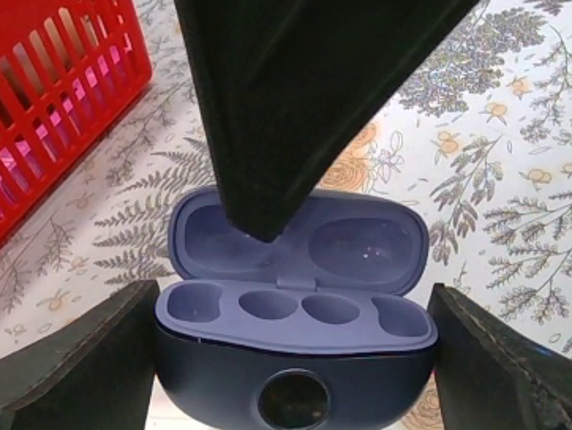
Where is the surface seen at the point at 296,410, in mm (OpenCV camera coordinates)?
(2, 41, 129)

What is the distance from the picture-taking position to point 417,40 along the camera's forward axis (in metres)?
0.115

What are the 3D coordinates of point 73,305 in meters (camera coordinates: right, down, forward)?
(-0.135, 0.058, 0.397)

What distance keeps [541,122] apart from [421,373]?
1.066 ft

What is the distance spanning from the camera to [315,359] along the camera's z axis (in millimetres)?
126

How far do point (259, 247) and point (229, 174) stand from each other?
0.97 inches

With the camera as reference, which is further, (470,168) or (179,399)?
(470,168)

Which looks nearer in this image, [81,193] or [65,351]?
[65,351]

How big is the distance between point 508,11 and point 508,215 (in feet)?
0.712

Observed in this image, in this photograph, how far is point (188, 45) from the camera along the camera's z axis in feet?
0.384

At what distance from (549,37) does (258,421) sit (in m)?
0.432

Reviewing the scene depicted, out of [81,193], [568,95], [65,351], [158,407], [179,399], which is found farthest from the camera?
[81,193]

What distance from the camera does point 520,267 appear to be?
0.339m

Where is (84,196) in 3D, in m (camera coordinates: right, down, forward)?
(-0.150, -0.013, 0.465)

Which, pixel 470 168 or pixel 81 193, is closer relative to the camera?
pixel 470 168

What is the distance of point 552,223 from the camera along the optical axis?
1.160ft

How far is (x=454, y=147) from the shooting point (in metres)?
0.411

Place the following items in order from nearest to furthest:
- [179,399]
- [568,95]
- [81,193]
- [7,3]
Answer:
[179,399] < [7,3] < [568,95] < [81,193]

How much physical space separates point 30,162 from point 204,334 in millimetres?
370

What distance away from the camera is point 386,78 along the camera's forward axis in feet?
0.393

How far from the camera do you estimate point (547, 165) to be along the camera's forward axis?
38.3cm

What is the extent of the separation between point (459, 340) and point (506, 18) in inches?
17.10

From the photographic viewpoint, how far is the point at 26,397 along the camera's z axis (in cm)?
8.2
